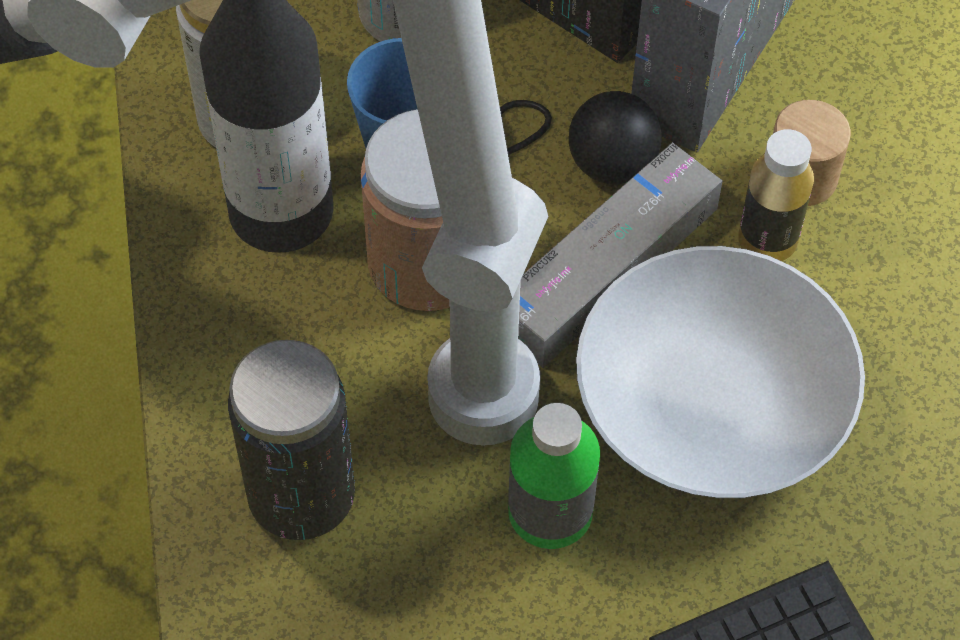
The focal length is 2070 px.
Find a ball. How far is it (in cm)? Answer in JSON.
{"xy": [614, 136], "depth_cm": 145.5}
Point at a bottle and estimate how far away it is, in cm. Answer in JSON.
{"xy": [553, 477], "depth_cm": 128.3}
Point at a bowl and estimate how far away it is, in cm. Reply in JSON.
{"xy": [720, 371], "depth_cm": 142.5}
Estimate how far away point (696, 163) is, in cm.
147.1
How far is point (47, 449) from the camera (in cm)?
217.8
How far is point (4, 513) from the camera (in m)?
2.14
